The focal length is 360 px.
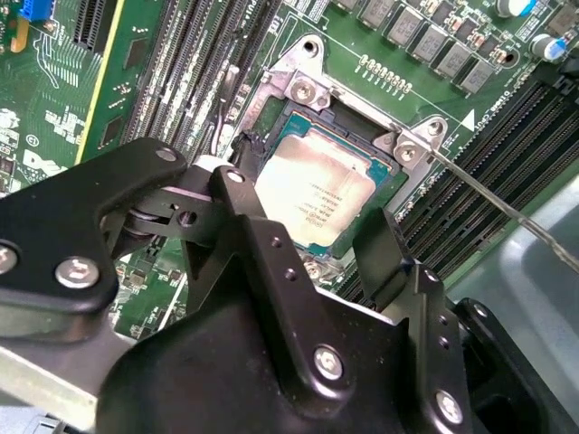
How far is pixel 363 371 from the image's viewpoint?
0.244 feet

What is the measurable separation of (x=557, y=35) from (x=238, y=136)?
11.6cm

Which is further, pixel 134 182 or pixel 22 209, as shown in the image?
pixel 134 182

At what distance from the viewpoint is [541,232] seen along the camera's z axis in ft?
0.30

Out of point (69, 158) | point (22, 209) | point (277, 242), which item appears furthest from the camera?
point (69, 158)

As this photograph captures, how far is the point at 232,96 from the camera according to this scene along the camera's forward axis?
0.441 ft

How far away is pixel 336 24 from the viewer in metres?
0.12

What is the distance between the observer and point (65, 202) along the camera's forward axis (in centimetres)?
7.3

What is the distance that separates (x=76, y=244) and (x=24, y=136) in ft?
0.38

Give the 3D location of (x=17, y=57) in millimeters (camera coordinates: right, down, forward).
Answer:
(-100, -58, 131)

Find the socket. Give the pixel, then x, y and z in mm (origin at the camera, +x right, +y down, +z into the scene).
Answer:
[340,116], at (20, -38, 137)

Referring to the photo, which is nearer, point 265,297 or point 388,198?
point 265,297

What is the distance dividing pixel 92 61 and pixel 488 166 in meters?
0.16

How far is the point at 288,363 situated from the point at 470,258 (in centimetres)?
13.6

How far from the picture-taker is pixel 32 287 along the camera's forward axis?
2.18 inches

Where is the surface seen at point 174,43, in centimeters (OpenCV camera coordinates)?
(-4.0, -6.0, 12.4)

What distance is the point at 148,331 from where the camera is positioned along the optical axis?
21.1cm

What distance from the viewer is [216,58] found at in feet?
0.42
